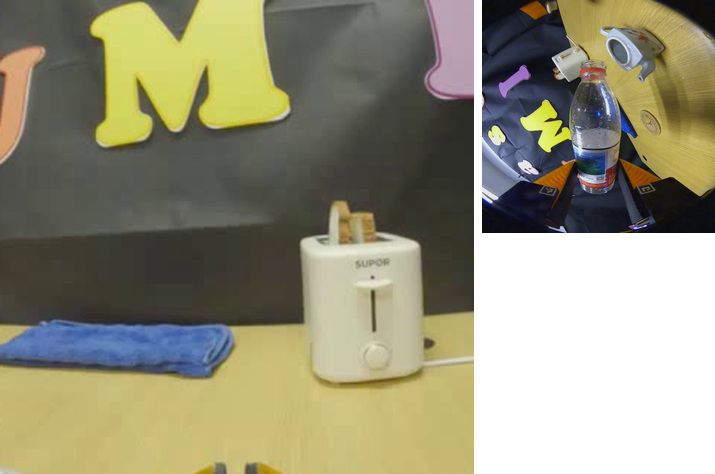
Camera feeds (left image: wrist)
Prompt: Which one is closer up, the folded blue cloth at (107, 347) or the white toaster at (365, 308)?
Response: The white toaster.

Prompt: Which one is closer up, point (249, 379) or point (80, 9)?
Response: Point (249, 379).

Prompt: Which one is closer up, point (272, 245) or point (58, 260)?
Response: Point (272, 245).

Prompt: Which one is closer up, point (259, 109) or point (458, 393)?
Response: Point (458, 393).

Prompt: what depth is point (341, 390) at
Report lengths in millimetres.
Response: About 445 millimeters.

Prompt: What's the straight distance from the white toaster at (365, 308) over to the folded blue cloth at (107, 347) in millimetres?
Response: About 333 millimeters.

